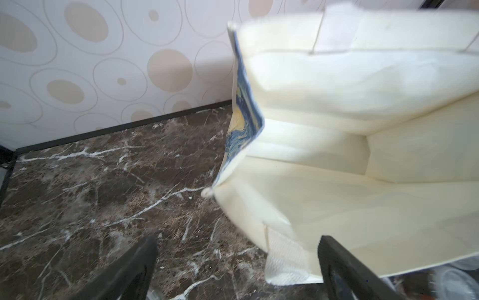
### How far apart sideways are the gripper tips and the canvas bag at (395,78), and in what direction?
7.0 in to the right

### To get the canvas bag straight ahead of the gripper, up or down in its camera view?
up

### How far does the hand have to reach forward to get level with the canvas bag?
5.5 in

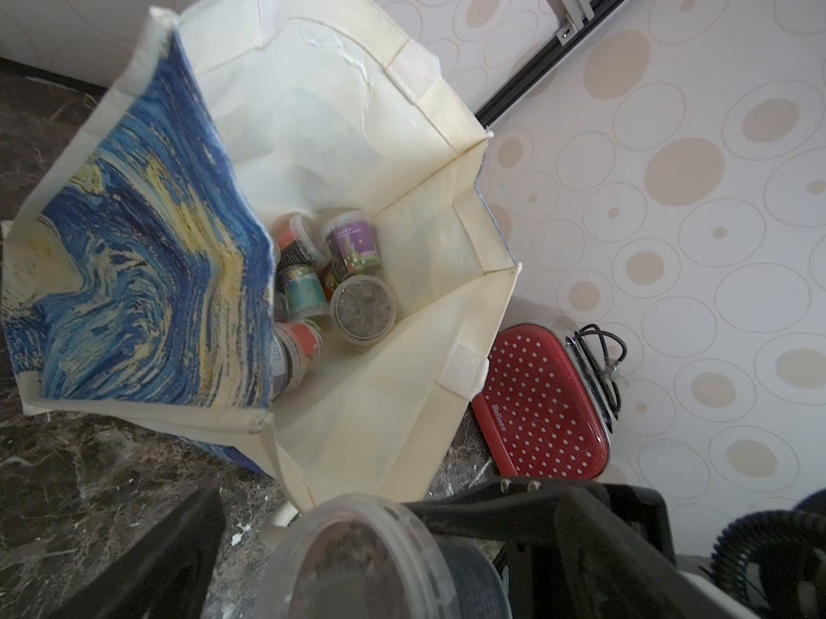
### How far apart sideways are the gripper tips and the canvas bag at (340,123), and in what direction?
1.9 in to the left

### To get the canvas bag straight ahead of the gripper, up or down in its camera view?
up

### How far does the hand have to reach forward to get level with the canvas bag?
12.7 in

